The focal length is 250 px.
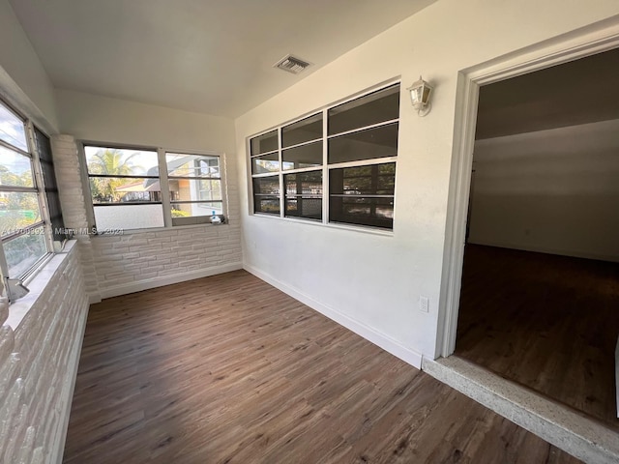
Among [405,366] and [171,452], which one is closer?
[171,452]

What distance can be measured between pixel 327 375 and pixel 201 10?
2.83 meters

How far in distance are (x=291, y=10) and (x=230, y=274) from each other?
3795mm

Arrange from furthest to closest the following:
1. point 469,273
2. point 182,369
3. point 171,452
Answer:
point 469,273 → point 182,369 → point 171,452

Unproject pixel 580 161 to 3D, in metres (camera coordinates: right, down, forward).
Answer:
(5.22, -1.35, 4.88)

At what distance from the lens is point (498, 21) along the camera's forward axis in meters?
1.47

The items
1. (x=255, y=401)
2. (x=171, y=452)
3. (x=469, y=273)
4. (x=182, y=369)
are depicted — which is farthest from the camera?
(x=469, y=273)

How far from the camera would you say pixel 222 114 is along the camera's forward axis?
4.04m

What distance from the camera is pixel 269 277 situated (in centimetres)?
401

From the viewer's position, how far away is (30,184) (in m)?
2.18

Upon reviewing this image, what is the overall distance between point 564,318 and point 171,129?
546cm

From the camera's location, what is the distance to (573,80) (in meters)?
2.71

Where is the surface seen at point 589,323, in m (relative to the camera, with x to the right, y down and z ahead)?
(2.84, 0.93, 2.57)

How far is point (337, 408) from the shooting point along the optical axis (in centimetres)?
172

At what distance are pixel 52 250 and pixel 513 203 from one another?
7933 mm

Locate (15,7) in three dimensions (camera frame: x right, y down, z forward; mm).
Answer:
(-1924, -1474, 1662)

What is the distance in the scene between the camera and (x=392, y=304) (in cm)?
224

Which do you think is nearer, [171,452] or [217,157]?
[171,452]

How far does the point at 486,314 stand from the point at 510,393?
1.31m

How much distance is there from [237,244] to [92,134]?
251 cm

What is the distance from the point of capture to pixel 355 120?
2.44 m

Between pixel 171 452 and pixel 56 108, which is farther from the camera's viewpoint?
pixel 56 108

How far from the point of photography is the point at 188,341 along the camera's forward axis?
8.20 feet
